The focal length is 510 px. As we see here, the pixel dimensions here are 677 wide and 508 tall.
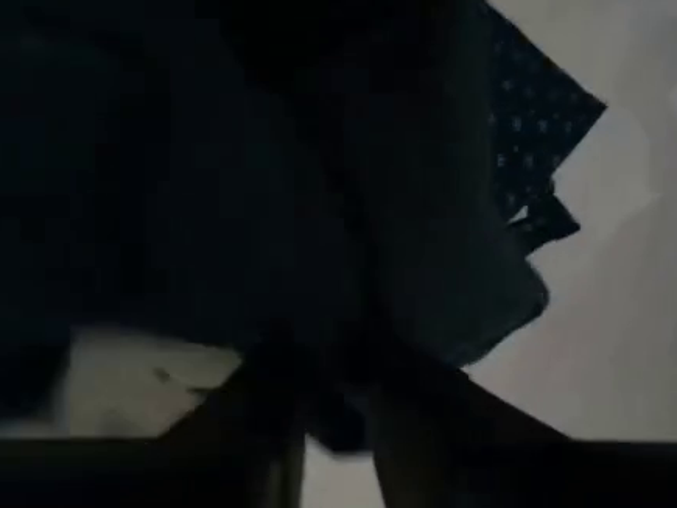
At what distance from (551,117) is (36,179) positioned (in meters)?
0.25

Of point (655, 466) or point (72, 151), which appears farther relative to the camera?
point (72, 151)

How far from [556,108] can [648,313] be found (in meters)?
0.15

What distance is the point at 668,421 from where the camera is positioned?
34.8cm

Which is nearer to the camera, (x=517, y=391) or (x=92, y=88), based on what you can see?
(x=92, y=88)

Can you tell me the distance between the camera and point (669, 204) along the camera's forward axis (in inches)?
12.97

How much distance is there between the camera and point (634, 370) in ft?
1.08

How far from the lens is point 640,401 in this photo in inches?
13.22

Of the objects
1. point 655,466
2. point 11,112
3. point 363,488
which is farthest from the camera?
point 363,488

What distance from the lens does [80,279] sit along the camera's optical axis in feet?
0.51

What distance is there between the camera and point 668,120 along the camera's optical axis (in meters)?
0.32

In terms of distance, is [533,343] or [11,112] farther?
[533,343]

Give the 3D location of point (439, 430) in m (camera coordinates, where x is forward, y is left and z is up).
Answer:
(0.064, -0.012, -0.022)

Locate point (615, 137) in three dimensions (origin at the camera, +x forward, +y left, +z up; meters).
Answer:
(0.306, -0.161, 0.068)

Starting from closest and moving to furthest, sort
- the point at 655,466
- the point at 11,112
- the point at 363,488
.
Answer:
the point at 655,466 → the point at 11,112 → the point at 363,488

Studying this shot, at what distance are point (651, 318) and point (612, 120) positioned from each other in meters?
0.13

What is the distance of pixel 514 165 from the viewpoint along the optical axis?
268mm

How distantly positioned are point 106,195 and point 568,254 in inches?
9.93

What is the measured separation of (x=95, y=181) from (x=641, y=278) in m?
0.32

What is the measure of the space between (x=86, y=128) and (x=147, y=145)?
0.82 inches

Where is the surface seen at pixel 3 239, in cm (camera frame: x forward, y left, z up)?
(15.0, 10.6, 0.5)

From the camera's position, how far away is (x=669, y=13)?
0.31 metres

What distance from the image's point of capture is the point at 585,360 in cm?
31.3
